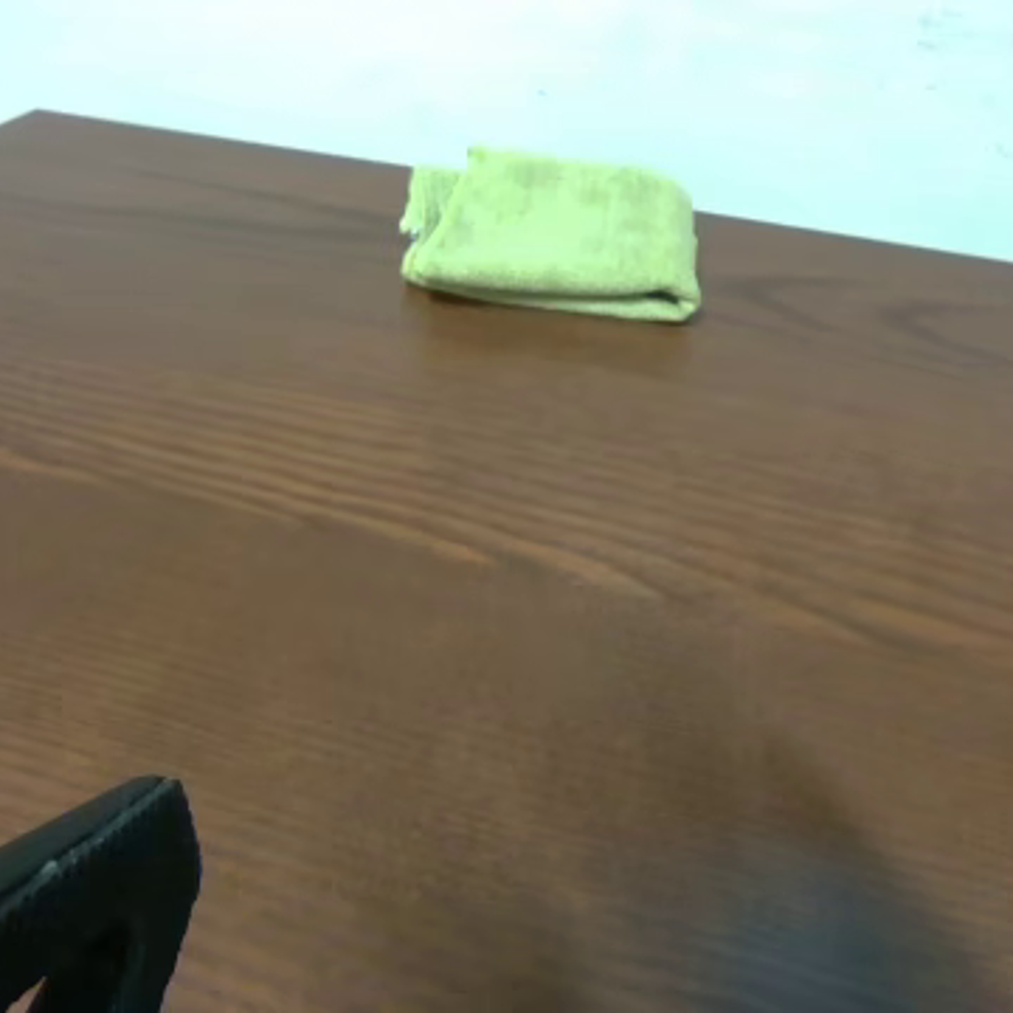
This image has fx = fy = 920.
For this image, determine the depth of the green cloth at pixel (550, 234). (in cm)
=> 47.6 cm
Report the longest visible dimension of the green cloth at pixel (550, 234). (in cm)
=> 15.2 cm
